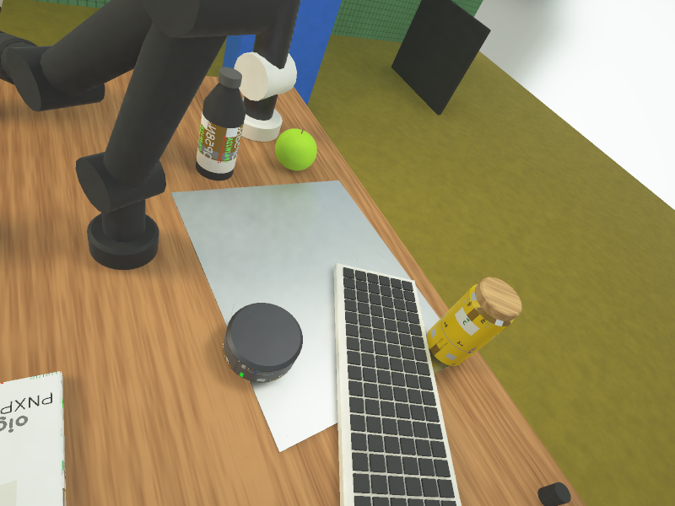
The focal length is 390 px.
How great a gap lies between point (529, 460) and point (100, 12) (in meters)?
0.625

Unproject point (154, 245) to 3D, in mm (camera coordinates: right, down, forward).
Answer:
(-217, -9, 465)

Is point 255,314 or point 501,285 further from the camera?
point 501,285

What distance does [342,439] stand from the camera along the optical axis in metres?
0.403

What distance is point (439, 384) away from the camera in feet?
1.677

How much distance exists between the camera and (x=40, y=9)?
83.30 inches

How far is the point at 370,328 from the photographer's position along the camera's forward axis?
0.507m

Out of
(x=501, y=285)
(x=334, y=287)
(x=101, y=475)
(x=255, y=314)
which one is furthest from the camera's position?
(x=334, y=287)

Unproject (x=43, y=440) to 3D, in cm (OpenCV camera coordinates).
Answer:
(-24.1, 15.4, 32.0)

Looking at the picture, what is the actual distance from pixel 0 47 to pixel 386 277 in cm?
51.8

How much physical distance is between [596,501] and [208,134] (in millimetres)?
1672

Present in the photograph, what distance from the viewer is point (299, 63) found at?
2086 millimetres

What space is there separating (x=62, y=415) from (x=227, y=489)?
0.157 metres

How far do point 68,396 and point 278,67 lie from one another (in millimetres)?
547

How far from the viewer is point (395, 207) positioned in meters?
2.077

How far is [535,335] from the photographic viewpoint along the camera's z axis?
180.0 centimetres

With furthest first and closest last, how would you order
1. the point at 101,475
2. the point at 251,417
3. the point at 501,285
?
1. the point at 501,285
2. the point at 251,417
3. the point at 101,475

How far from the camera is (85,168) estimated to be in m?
0.372

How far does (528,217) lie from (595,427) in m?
1.384

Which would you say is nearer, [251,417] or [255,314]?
[251,417]

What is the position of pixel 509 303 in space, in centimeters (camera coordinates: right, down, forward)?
(20.2, 5.9, 45.9)

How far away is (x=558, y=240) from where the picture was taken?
2490mm
